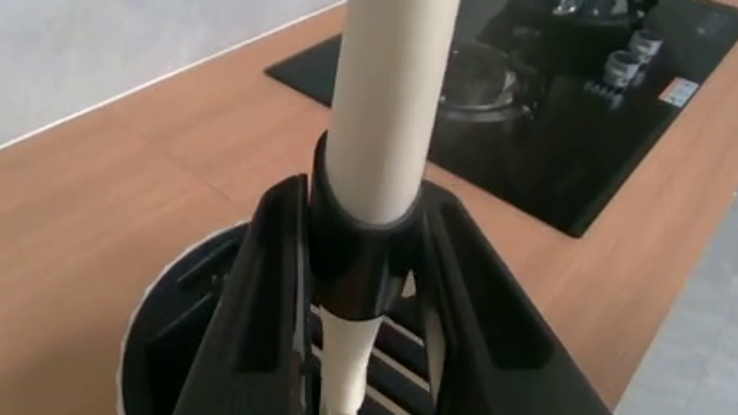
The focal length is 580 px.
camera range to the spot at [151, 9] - 66 cm
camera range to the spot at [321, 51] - 79 cm
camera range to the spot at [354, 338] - 13 cm
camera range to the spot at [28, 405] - 35 cm
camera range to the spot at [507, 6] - 93 cm
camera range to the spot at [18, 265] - 43 cm
